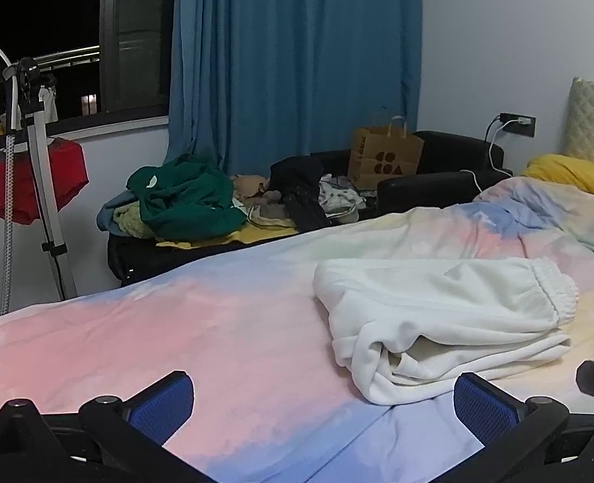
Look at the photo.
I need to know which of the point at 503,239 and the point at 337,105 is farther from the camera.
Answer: point at 337,105
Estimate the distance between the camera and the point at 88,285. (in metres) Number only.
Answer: 1.679
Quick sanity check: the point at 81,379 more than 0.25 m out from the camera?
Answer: Yes
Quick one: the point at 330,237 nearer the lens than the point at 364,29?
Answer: Yes
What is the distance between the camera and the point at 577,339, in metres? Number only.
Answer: 0.545
